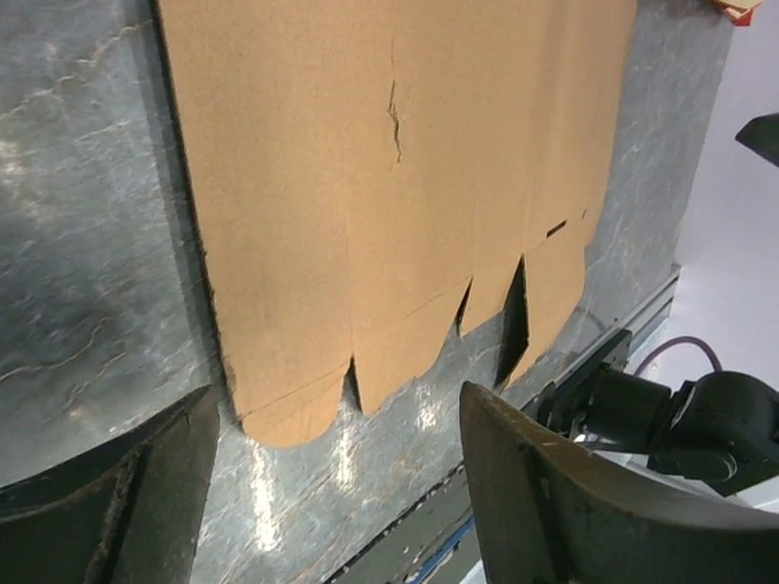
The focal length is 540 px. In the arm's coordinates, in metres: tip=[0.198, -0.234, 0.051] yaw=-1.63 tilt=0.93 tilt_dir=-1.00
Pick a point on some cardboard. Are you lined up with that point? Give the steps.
Cardboard: at (393, 150)
Where the gripper would land if lowered straight down: (238, 357)
Offset right in the picture ~ 0.076 m
Offset up in the picture ~ 0.061 m
Picture right, in the arm's axes = (cos(yaw), sin(yaw)) = (cos(-1.63), sin(-1.63)) = (-0.059, -0.998)
Picture up, in the arm's axes = (-sin(yaw), cos(yaw)) = (0.998, -0.059)
Move = offset right * picture right + offset up * picture up = 0.076 * (-0.059, -0.998) + 0.061 * (0.998, -0.059) = (0.056, -0.079) m
Goal = tip + move = (0.198, -0.234) + (0.056, -0.079) = (0.254, -0.313) m
Length of the move = sqrt(0.056**2 + (-0.079)**2) = 0.097 m
Lined up (within 0.02 m)? 0.097 >= 0.02, so no
